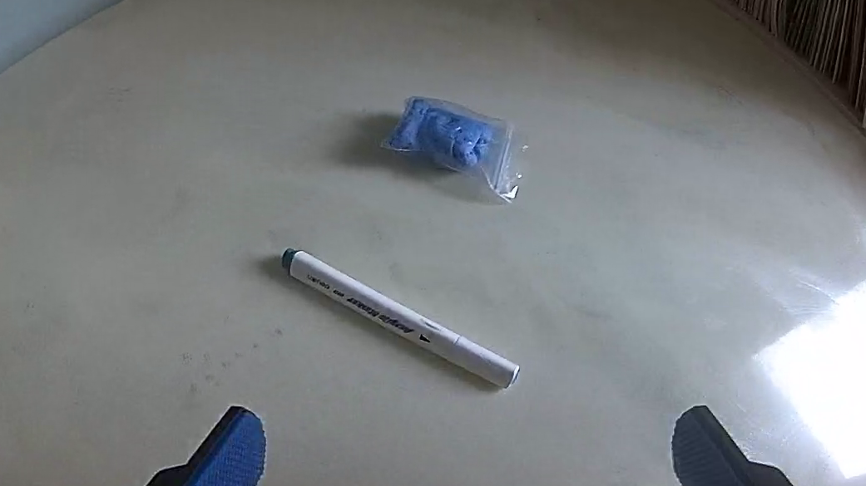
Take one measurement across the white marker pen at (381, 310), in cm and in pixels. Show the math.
Actual size ~ 11.8 cm
Endpoints: (282, 257), (515, 382)
Size in pixels = sqrt((515 - 282)**2 + (382 - 257)**2) = 264 px
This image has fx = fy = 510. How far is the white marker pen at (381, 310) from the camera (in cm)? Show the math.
Distance from the camera = focal length * actual size / size in pixels = 510 * 11.8 / 264 = 22.8 cm
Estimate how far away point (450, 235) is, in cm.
24.9
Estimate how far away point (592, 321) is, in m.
0.242
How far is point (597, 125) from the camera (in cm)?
30.6
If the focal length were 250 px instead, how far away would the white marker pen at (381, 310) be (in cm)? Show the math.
Distance from the camera = focal length * actual size / size in pixels = 250 * 11.8 / 264 = 11.2 cm
